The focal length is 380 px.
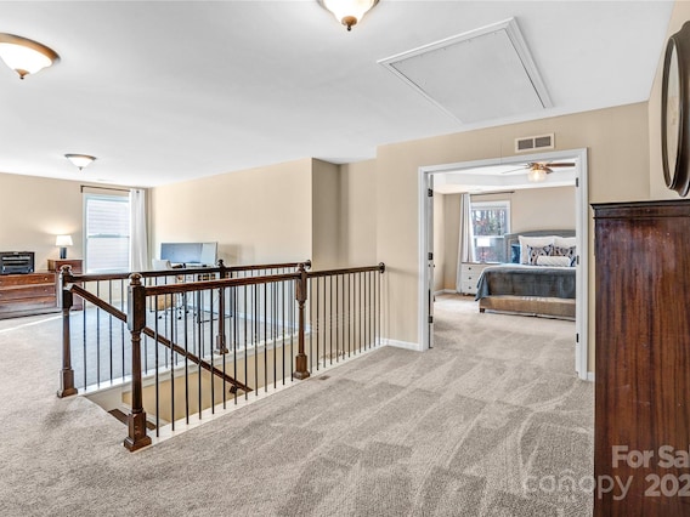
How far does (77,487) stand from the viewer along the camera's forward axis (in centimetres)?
184

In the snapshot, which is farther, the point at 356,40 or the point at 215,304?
the point at 215,304

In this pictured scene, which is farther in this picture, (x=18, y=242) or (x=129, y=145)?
(x=18, y=242)

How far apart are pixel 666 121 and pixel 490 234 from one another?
6861 millimetres

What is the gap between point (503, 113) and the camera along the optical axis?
327cm

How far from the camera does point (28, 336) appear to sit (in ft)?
15.9

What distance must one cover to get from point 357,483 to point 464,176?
6.83 meters

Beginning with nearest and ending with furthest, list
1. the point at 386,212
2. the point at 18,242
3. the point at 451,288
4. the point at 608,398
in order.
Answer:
the point at 608,398 < the point at 386,212 < the point at 18,242 < the point at 451,288

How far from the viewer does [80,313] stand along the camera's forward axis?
6.52 metres

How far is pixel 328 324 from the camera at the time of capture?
5541 millimetres

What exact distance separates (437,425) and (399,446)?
37 cm

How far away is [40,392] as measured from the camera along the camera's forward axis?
3.04m

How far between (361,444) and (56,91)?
336 cm

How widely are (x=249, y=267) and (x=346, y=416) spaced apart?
234 cm

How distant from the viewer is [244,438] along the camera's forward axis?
2258 millimetres

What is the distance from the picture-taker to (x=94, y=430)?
7.93ft

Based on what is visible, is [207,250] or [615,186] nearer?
[615,186]

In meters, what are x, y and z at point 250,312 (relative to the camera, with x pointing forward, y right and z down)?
(6.28, -1.54, 0.89)

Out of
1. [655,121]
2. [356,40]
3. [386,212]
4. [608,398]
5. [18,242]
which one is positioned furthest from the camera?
[18,242]

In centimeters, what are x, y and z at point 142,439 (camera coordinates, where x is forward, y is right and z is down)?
(220, -116, 104)

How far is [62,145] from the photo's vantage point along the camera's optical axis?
4505mm

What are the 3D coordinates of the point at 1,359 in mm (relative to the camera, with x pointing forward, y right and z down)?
(3901, -3469, 1026)

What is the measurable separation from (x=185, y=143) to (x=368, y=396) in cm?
359
